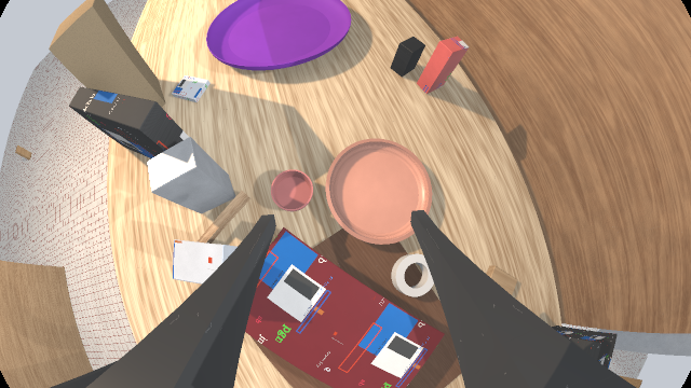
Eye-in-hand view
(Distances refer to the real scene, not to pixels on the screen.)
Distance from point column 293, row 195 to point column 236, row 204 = 2.8 inches
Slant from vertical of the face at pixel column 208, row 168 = 0°
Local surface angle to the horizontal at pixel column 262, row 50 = 0°
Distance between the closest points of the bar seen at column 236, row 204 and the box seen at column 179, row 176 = 0.2 inches
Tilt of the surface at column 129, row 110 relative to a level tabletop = 0°
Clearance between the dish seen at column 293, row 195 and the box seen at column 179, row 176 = 2.0 inches
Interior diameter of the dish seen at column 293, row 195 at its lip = 1.9 inches
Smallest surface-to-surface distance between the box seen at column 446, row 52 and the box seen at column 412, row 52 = 1.0 inches
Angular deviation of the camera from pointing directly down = 16°
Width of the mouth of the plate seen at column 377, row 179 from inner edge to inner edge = 5.1 inches
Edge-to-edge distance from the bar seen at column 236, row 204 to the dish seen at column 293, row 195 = 1.2 inches
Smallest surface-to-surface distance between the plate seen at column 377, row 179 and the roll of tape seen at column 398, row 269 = 0.8 inches
